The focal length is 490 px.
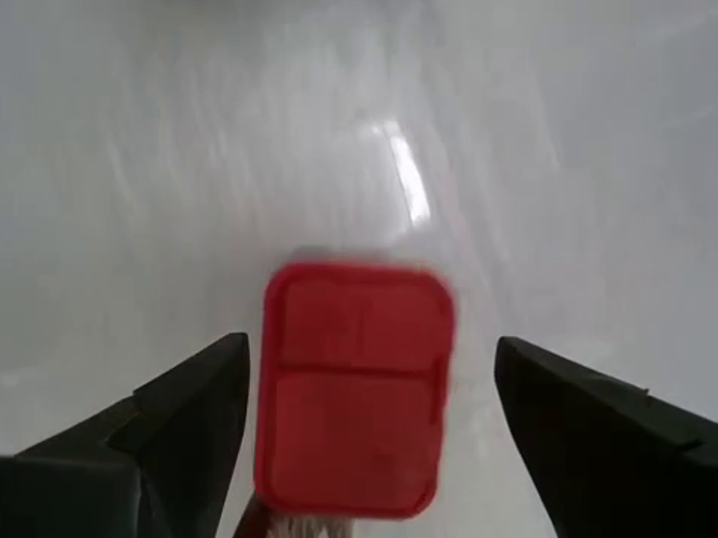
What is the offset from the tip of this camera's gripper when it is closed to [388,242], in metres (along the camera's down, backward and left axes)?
(-0.030, -0.083, -0.007)

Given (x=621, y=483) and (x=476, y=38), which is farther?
(x=476, y=38)

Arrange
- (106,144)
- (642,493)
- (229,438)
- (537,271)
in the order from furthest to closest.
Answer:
1. (537,271)
2. (106,144)
3. (229,438)
4. (642,493)

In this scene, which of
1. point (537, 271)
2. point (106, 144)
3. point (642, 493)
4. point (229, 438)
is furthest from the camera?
point (537, 271)

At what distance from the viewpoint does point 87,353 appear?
0.606 feet

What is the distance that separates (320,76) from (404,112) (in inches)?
1.38

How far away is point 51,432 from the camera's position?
18.6 cm

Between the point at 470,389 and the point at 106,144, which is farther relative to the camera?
the point at 470,389

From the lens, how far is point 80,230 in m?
0.181

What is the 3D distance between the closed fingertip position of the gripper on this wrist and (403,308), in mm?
12

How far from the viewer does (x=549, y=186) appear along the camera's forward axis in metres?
0.197

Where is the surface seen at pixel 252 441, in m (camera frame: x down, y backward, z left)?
(0.070, -0.194, 0.044)

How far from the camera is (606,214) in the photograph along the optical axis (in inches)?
7.90

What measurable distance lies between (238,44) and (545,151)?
0.413 feet

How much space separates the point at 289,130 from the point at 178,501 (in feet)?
0.482

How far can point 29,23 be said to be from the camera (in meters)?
0.173

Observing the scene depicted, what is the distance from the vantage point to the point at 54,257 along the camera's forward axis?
0.181 meters

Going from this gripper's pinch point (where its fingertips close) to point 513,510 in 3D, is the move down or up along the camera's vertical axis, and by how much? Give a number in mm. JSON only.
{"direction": "down", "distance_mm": 82}

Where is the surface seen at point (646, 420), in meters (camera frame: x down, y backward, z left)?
(0.021, -0.069, -0.039)

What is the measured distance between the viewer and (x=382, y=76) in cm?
18.8

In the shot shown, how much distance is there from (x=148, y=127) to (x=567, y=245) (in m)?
0.171

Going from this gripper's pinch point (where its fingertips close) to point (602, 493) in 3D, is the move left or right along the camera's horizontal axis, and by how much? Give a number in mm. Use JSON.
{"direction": "right", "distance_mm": 32}

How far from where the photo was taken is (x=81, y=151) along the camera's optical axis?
17.9 centimetres

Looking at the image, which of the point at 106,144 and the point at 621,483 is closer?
the point at 621,483

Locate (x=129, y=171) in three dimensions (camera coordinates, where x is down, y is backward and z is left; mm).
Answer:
(-38, -181, 88)

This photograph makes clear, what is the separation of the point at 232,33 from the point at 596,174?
0.499 ft

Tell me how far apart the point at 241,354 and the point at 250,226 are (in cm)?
10.0
